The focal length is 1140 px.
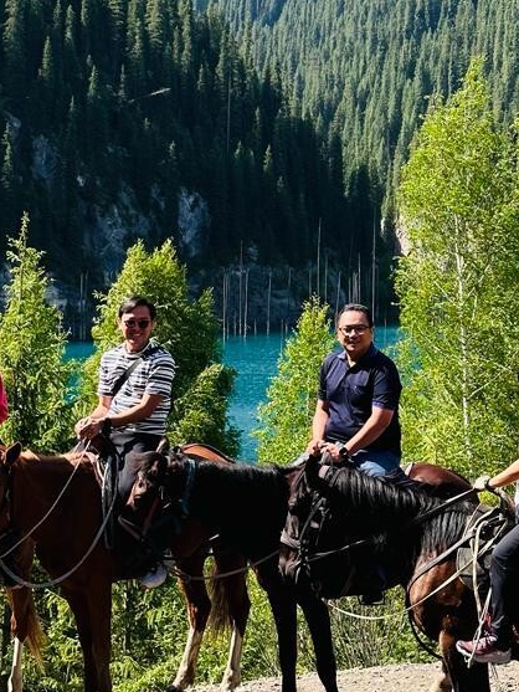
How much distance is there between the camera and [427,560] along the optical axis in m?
9.82

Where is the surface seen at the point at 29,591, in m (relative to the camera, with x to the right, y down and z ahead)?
(-2.20, 2.34, 11.17)

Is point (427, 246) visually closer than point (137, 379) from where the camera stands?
No

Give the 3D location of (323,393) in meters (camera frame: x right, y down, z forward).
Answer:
(0.62, 0.46, 11.14)

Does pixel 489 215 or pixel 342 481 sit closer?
pixel 342 481

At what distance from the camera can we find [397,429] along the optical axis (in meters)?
11.1

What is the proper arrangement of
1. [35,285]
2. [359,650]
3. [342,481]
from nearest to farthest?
[342,481], [359,650], [35,285]

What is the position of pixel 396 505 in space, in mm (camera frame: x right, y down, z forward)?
(1192, 1372, 9992)

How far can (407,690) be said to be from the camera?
39.9 feet

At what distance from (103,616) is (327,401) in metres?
2.88

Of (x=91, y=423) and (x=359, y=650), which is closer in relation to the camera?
(x=91, y=423)

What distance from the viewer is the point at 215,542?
11541 millimetres

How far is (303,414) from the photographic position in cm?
3730

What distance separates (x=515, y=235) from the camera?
26413 millimetres

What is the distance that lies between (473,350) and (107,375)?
16060 millimetres

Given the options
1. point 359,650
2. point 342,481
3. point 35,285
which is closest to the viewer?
point 342,481

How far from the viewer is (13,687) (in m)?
11.5

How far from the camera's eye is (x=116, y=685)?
85.6 feet

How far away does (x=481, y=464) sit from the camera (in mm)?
25286

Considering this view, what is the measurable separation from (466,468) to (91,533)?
15649 millimetres

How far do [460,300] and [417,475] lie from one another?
15.3m

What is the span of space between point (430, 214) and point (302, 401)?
1260cm

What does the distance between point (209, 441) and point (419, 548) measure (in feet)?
71.0
